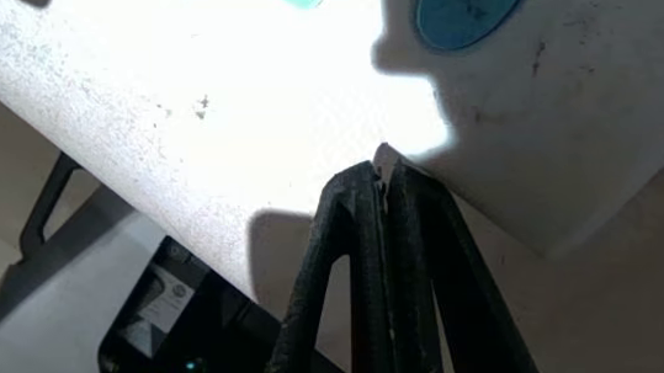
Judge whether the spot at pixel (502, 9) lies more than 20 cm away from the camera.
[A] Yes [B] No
B
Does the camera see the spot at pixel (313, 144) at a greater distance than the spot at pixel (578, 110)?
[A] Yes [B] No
A
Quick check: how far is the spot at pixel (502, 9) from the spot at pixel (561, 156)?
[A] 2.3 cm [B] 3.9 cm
A
